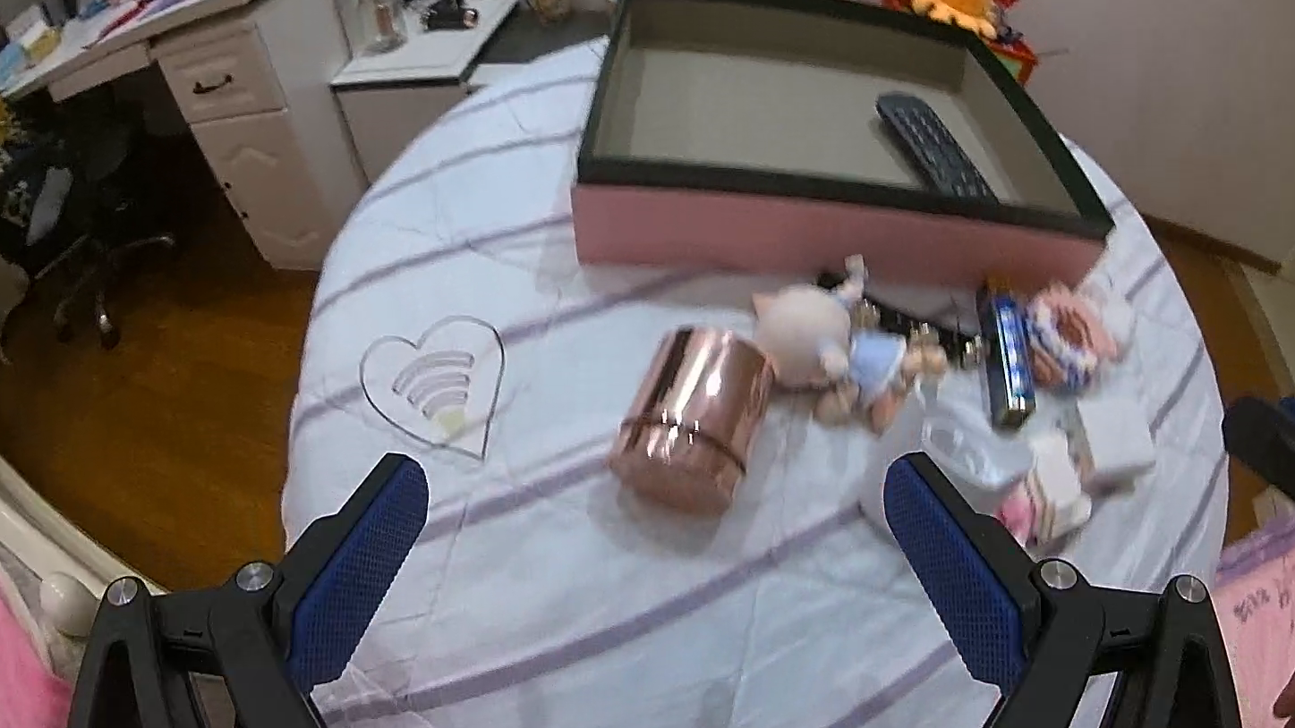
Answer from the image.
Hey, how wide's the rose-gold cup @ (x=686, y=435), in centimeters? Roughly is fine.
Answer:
Probably around 4cm.
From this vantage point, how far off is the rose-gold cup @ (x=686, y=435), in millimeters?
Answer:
It's 166mm away.
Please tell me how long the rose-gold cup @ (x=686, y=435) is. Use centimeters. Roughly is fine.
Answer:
I'd guess 6cm.
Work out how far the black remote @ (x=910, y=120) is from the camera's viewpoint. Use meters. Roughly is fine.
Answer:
Roughly 0.32m.
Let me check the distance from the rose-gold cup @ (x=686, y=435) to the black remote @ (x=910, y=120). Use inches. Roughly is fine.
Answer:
Close to 11in.
